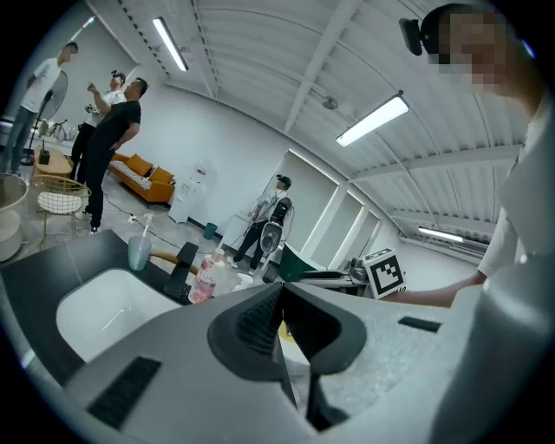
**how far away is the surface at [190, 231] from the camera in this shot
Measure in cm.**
214.4 centimetres

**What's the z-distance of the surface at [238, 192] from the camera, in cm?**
263.1 centimetres

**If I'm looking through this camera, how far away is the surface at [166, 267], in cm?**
112.8 centimetres

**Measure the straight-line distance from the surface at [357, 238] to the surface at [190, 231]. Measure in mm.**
4068 millimetres

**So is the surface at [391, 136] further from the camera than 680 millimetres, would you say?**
Yep

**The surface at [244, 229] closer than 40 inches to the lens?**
Nope

